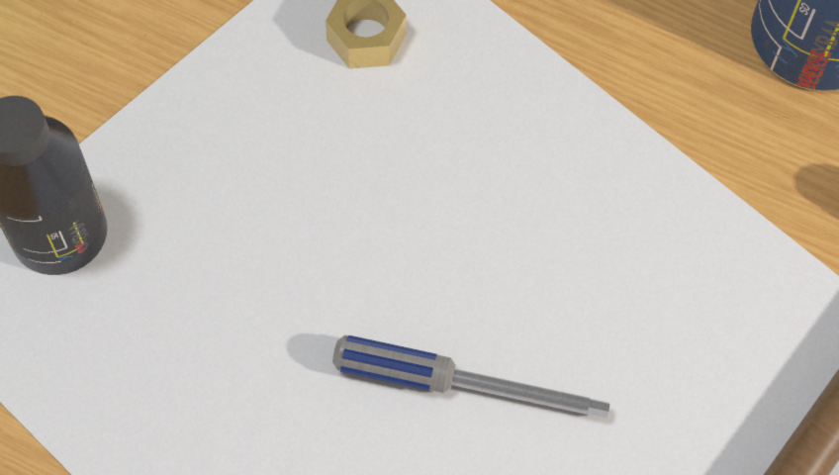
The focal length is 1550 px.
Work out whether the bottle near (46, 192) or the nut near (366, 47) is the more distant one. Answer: The nut.
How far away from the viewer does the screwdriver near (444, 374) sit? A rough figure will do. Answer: 76 centimeters.
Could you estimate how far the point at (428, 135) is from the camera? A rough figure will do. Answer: 84 centimeters.
